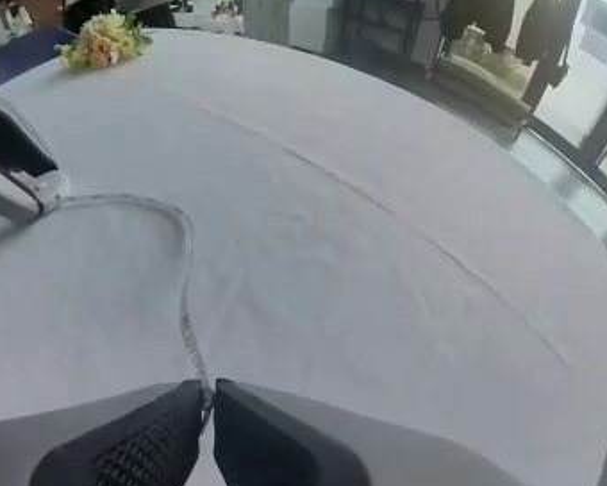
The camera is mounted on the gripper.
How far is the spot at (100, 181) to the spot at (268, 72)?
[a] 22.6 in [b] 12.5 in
b
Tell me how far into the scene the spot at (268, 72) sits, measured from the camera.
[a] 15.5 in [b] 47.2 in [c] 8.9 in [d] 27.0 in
a
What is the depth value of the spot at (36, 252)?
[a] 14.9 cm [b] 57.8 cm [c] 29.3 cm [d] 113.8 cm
a
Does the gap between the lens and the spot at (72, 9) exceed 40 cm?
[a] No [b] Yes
b
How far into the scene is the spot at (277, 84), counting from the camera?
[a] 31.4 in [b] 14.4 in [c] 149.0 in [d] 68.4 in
b
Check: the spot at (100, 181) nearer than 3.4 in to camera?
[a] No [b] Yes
a
